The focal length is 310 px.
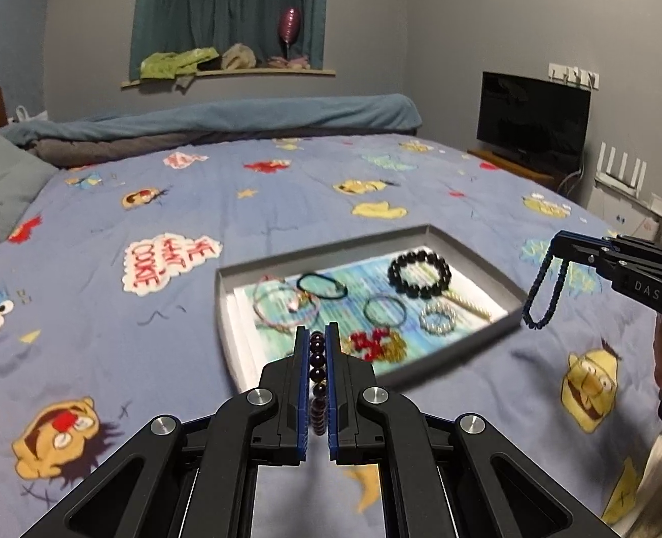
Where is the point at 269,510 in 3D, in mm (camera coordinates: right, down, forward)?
(-37, 154, 152)

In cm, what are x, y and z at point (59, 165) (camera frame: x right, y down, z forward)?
(-99.2, -37.2, 77.0)

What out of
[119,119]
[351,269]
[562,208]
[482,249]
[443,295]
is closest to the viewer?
[443,295]

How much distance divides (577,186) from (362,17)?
2050mm

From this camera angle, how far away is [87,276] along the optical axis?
1.113 ft

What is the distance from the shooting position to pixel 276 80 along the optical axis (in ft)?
6.606

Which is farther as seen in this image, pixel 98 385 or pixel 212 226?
pixel 212 226

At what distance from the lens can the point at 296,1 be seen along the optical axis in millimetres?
2015

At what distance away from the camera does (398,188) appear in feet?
2.196

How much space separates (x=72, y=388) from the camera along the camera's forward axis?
0.662 ft

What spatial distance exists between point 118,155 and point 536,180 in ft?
5.839

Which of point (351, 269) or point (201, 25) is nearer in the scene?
point (351, 269)

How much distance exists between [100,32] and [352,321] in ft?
8.146

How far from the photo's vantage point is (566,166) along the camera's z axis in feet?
3.781

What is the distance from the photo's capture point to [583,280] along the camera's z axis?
0.376m

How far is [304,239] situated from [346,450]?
40.1cm

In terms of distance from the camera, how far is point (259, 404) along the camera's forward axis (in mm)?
75

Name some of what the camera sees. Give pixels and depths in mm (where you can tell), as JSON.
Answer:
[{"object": "dark maroon bead bracelet", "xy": [317, 380]}, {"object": "TV", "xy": [534, 122], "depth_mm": 1246}, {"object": "shallow grey tray", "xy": [471, 254], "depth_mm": 363}, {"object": "black bead bracelet", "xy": [419, 274]}, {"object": "rolled blue duvet", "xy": [217, 122], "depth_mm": 1023}, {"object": "blue cartoon-print sheet", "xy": [65, 279], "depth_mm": 324}]
